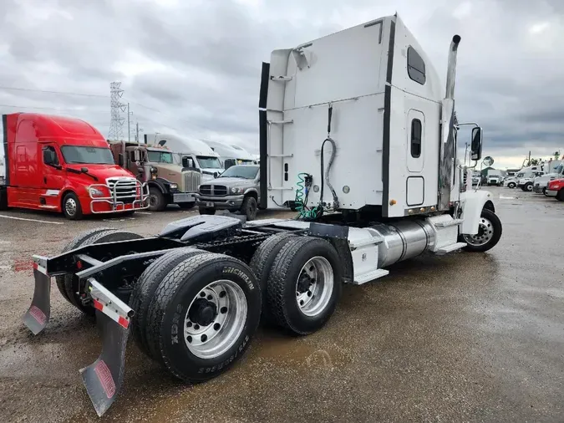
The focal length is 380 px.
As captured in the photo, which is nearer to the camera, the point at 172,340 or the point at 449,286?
the point at 172,340

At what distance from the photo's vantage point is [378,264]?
5254 mm

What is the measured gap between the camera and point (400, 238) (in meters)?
5.57

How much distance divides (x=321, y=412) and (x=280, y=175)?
4159 millimetres

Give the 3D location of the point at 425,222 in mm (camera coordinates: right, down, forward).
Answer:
(2347, 184, 6273)

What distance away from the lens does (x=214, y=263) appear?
2947mm

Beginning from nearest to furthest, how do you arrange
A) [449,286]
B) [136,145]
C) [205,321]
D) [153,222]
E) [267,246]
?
[205,321]
[267,246]
[449,286]
[153,222]
[136,145]

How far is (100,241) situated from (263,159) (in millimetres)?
2927

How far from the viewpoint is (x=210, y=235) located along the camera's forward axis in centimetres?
390

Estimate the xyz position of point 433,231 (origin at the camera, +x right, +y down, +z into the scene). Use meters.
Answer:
(2.48, 0.32, 6.29)

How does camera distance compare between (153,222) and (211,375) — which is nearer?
(211,375)

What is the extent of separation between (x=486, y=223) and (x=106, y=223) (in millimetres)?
10312

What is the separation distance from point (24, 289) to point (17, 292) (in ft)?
0.33

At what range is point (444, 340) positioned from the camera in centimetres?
371

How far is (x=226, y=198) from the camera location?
1249 centimetres

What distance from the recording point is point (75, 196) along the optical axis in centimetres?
1227

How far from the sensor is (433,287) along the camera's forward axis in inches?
216

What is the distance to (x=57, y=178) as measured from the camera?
41.4 ft

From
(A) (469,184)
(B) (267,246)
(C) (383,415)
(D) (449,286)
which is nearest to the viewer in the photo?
(C) (383,415)

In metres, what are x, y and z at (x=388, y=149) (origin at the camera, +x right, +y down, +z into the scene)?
(1.36, -0.80, 4.91)

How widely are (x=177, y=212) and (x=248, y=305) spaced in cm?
1293

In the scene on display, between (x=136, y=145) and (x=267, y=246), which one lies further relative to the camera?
(x=136, y=145)

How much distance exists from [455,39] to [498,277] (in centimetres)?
370
